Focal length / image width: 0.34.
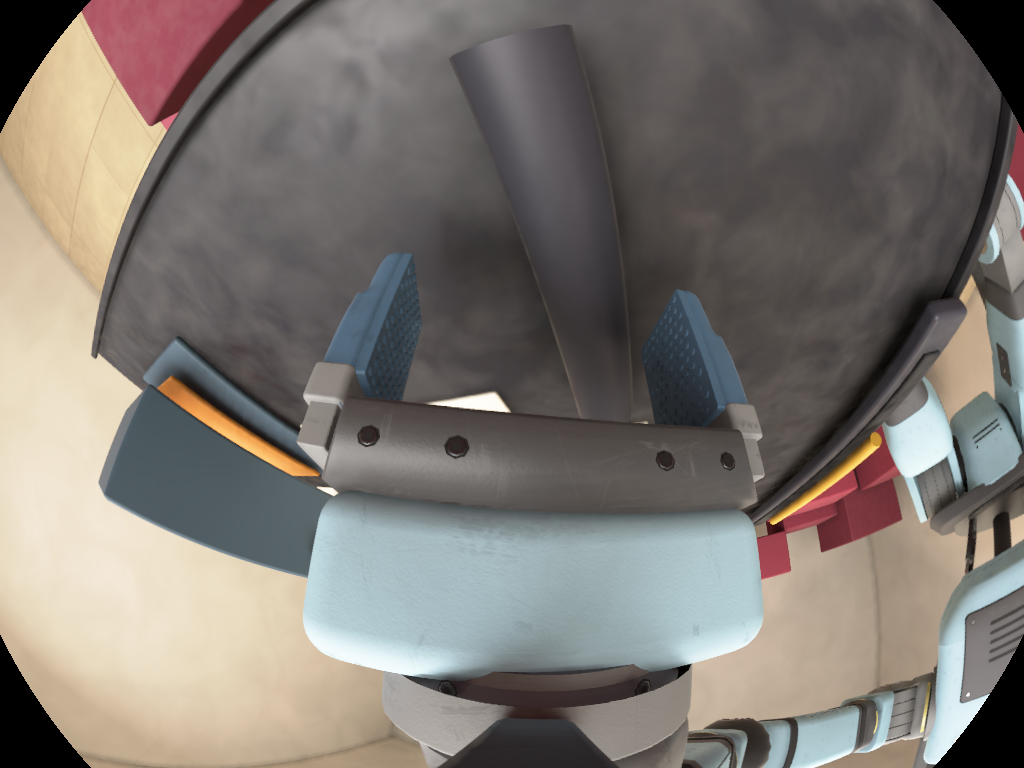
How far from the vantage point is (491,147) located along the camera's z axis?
0.271 feet

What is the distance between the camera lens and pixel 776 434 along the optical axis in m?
0.28

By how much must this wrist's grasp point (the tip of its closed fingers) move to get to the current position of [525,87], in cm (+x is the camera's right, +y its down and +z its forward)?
(-0.8, -4.3, -6.5)

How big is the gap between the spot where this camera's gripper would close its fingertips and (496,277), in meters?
0.04

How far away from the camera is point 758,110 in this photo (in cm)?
7.5

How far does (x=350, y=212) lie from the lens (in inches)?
4.98

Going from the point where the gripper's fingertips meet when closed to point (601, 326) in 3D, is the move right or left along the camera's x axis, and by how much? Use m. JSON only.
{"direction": "right", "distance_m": 0.024}

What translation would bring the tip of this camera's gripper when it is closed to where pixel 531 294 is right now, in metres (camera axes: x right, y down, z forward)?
(-0.002, -0.014, 0.038)

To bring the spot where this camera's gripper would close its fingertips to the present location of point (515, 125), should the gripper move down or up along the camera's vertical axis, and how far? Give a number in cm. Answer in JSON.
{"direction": "up", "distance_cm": 3.7}

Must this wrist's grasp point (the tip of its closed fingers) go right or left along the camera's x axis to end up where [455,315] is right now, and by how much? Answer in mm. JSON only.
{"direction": "left", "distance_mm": 42}

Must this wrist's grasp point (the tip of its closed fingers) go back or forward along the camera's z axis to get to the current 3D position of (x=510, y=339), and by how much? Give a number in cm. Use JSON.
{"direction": "forward", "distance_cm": 6.6}

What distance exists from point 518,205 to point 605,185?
0.03 meters

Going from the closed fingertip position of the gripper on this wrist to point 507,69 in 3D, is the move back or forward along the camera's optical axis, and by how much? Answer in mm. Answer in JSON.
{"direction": "back", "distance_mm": 69}

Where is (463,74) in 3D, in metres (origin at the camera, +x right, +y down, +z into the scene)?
(-0.013, -0.081, 0.063)

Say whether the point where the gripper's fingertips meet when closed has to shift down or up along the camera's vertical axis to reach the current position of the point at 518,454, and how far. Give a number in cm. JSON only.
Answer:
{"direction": "down", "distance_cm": 4.3}

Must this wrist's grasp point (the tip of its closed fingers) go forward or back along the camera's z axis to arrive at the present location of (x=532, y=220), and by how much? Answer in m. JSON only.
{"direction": "back", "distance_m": 0.028}

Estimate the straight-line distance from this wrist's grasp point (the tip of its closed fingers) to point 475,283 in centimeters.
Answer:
4.8

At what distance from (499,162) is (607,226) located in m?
0.04

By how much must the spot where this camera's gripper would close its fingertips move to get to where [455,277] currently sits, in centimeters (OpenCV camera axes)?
(-3.9, -2.1, 3.1)

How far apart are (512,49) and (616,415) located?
17.7 cm
